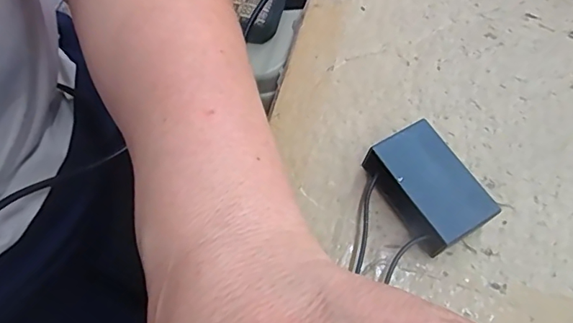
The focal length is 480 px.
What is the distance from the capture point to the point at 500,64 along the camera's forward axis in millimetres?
231

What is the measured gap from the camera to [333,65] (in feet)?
0.763

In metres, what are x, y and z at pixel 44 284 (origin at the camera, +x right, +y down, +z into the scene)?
(-0.181, 0.092, 0.361)

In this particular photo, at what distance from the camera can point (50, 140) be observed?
0.313 meters

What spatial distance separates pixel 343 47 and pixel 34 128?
0.647ft

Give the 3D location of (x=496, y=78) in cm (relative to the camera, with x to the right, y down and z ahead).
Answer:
(9.9, -3.9, 22.8)

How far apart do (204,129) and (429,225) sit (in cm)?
9.0

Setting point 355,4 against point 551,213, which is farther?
point 355,4

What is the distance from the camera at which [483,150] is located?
213 millimetres

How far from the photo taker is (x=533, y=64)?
9.06 inches

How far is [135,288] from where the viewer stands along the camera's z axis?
0.379 m

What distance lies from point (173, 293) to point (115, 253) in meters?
0.274

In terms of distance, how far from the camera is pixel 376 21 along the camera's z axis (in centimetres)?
24.2

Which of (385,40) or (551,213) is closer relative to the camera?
(551,213)

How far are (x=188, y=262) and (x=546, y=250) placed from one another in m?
0.146

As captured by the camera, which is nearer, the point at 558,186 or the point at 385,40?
the point at 558,186

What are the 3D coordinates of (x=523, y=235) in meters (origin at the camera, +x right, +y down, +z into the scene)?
(0.097, 0.030, 0.197)

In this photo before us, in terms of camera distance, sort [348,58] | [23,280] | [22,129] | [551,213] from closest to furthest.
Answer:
[551,213] < [348,58] < [22,129] < [23,280]

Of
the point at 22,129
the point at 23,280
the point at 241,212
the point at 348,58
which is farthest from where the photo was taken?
the point at 23,280

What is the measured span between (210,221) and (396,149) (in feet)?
0.287

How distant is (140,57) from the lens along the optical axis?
0.600ft

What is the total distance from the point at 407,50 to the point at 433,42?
0.014 metres

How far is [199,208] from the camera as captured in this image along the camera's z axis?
139 millimetres
